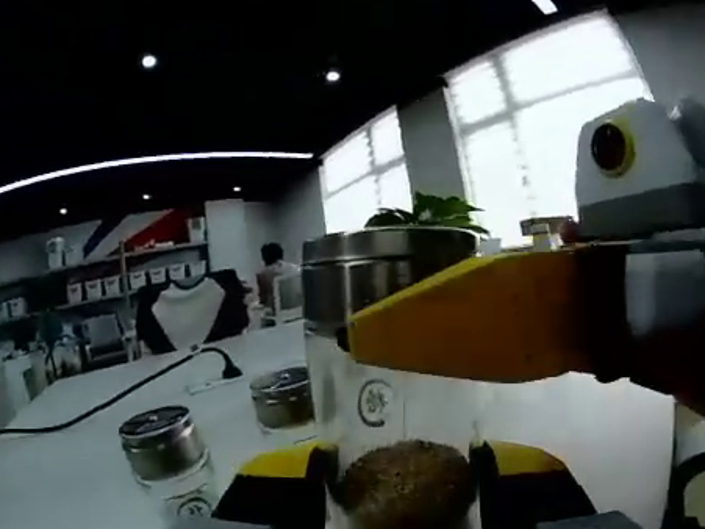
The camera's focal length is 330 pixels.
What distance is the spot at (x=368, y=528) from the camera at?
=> 7.3 cm.
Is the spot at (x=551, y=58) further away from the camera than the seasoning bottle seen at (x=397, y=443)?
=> Yes.
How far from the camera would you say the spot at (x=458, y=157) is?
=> 264.0 cm.
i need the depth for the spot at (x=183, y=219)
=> 469.0 cm.
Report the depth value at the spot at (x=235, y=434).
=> 29.6 cm.
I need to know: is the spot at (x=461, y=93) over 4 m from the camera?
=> No.
